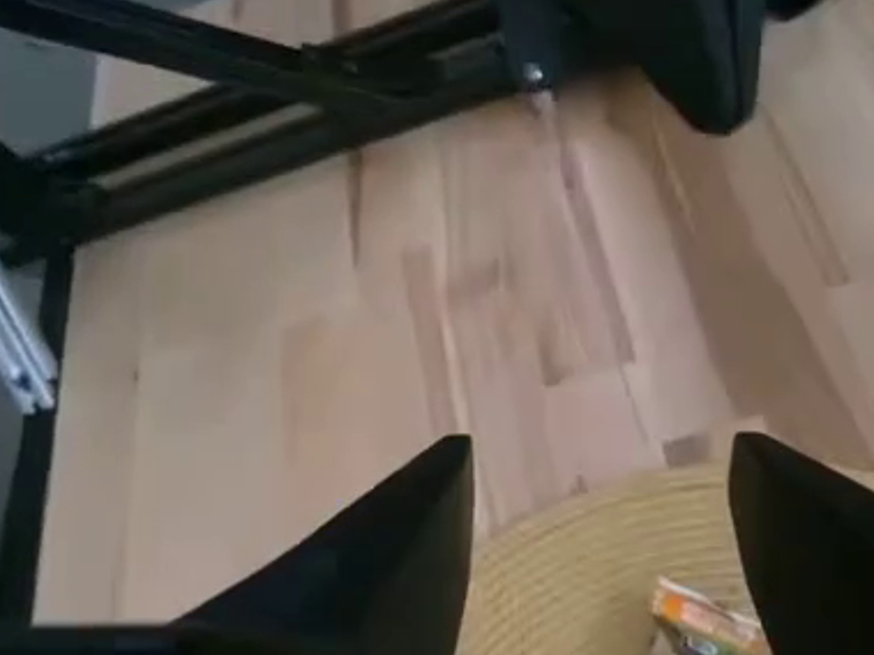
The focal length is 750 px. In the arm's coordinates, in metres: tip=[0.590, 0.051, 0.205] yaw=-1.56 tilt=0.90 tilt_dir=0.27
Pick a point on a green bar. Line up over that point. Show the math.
Green bar: pixel (688, 653)
Spot straight below the gripper: (722, 638)
Gap right in the image ≈ -0.013 m
Gap up in the image ≈ -0.005 m
Image right, in the arm's axes = (cos(yaw), sin(yaw)) = (cos(-1.56), sin(-1.56)) = (0.011, -1.000)
Image up, in the arm's axes = (-sin(yaw), cos(yaw)) = (1.000, 0.011)
Move = gap right * image right + gap up * image up = -0.013 * (0.011, -1.000) + (-0.005) * (1.000, 0.011) = (-0.005, 0.013) m
Target = tip + move = (0.590, 0.051) + (-0.005, 0.013) = (0.585, 0.064) m
Length of the move = sqrt((-0.005)^2 + 0.013^2) = 0.014 m
Lined up to begin with (within 0.02 m)? 0.014 < 0.02, so yes
